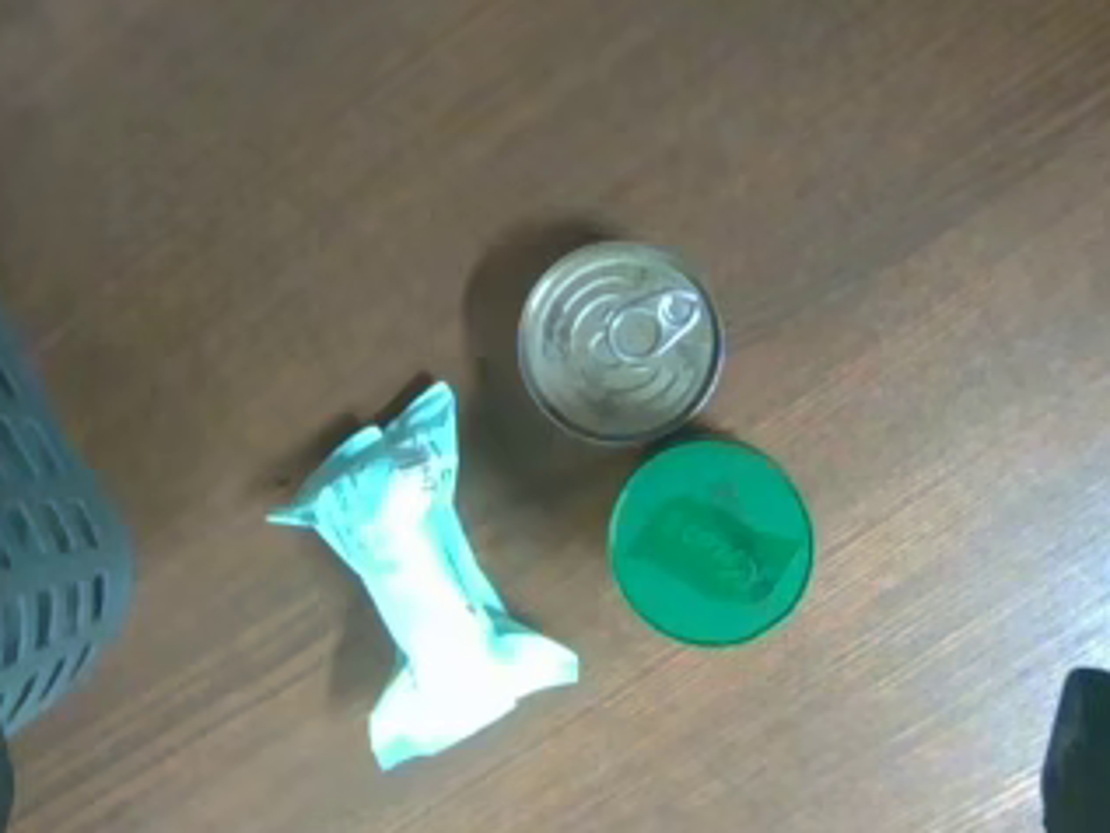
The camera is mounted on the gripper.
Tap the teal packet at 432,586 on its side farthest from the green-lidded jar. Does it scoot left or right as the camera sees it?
right
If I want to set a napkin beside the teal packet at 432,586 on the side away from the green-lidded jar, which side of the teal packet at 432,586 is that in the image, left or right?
left
